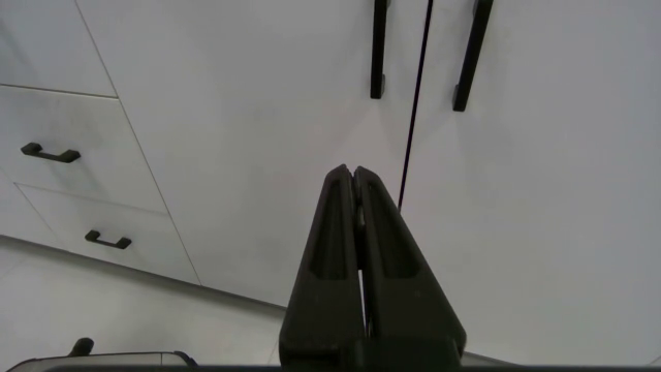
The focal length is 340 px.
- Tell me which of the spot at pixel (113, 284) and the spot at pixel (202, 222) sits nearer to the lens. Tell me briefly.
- The spot at pixel (202, 222), by the look of it.
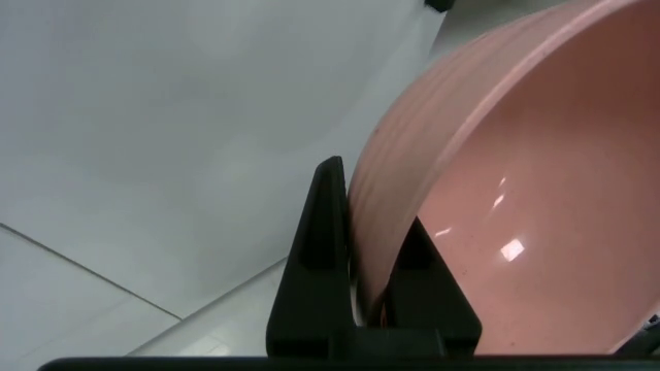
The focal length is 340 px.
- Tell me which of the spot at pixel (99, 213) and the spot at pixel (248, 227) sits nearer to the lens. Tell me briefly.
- The spot at pixel (99, 213), by the look of it.
